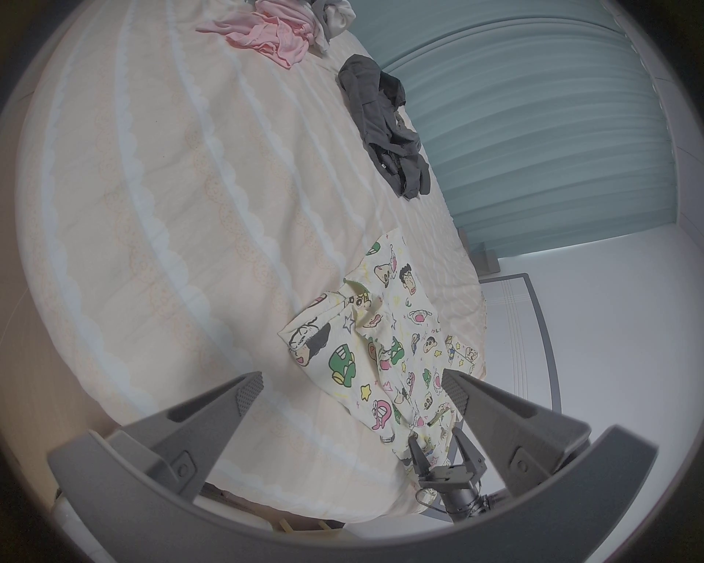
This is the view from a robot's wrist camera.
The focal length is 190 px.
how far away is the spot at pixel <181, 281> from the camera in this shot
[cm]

It's roughly 10.8 centimetres from the lens.

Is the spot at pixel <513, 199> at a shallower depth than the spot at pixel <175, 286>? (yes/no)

no

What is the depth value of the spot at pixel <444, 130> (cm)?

About 100.1 centimetres.

